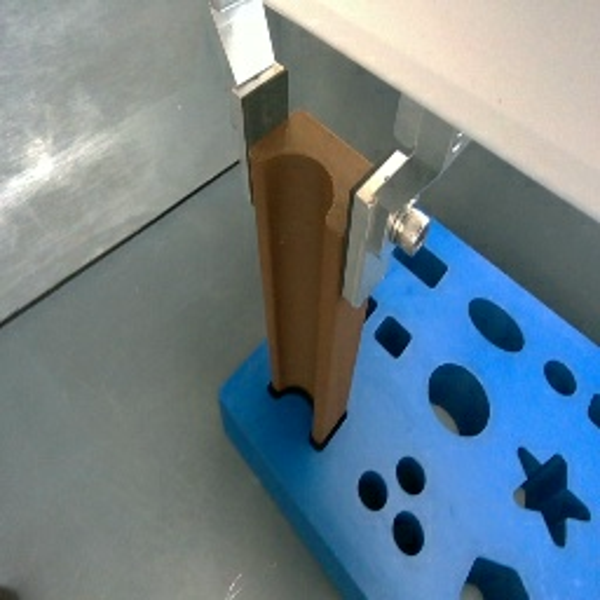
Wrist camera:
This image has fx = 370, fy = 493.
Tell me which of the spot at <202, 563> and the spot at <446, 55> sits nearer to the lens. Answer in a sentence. The spot at <446, 55> is closer.
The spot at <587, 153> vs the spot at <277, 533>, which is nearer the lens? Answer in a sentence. Pretty sure it's the spot at <587, 153>.
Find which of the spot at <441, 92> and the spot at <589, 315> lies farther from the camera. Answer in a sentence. The spot at <589, 315> is deeper.
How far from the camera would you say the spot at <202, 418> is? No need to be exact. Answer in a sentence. It's 30 cm away.
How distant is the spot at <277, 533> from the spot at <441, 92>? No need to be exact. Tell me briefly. approx 25 cm
